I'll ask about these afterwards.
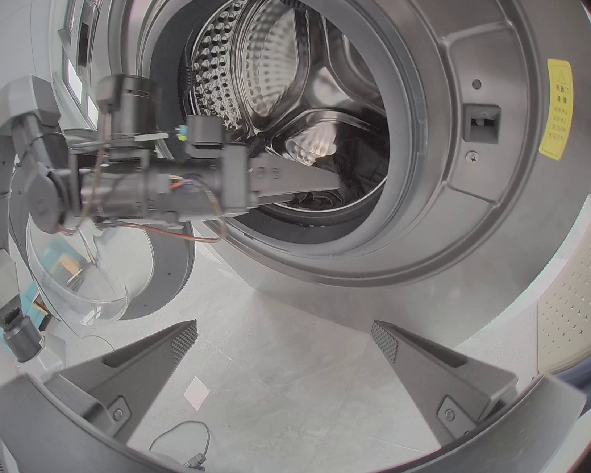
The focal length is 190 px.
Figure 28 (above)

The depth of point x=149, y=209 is 0.117 meters.
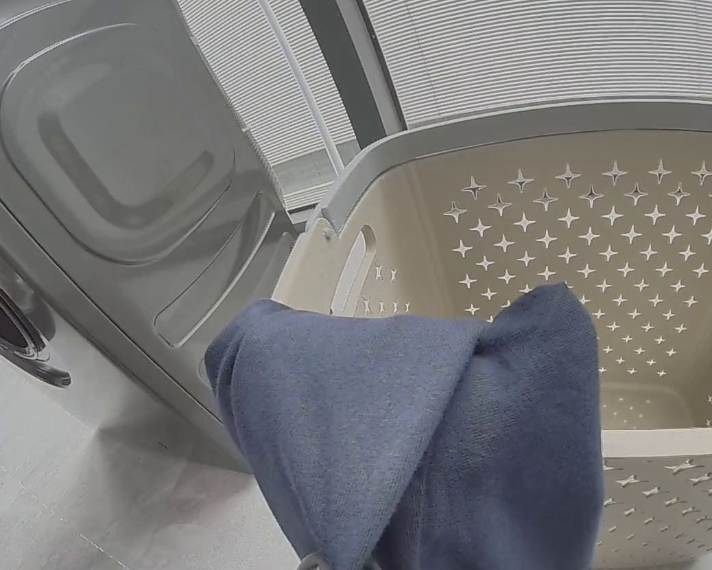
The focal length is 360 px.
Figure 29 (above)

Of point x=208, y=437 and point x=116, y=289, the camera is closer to point x=116, y=289.
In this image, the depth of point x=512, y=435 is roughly 0.082 meters.
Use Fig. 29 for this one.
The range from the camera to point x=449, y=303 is 0.386 meters.
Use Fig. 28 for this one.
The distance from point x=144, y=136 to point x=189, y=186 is 0.053 meters.
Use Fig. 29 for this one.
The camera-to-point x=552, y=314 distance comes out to 0.085 meters.
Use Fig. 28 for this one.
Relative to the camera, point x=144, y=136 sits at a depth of 0.100 meters.
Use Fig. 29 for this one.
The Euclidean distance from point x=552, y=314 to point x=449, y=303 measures 0.306 meters.
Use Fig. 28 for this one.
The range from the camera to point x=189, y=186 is 0.124 meters.
